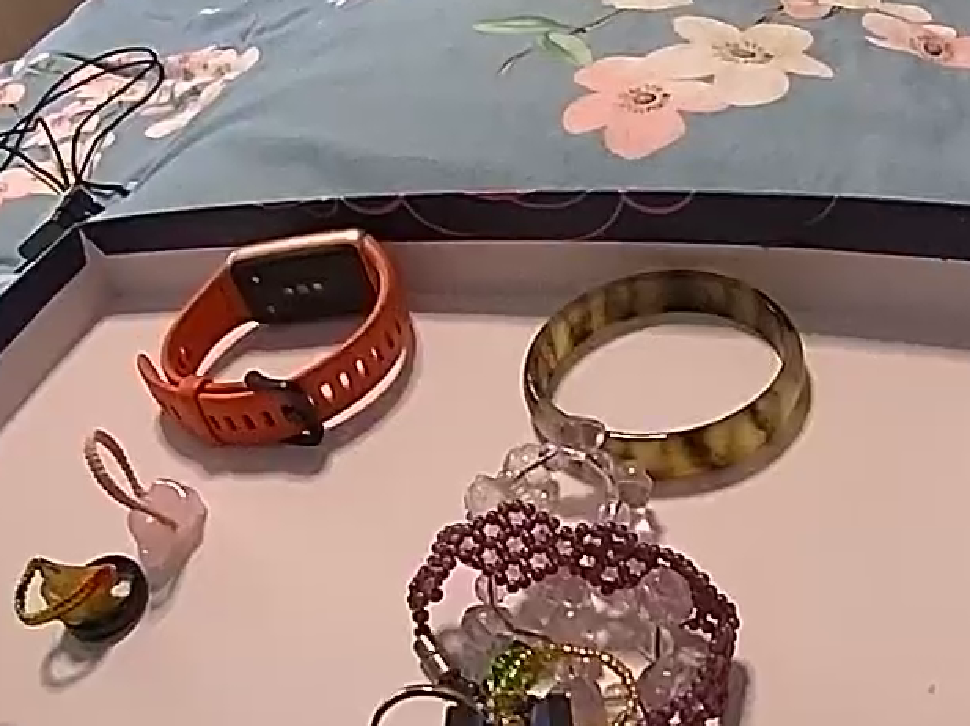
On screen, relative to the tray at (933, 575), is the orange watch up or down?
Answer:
Up.
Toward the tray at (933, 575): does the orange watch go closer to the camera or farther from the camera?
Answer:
Closer.
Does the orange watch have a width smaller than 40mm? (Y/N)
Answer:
N.
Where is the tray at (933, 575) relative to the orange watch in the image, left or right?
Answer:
Right.
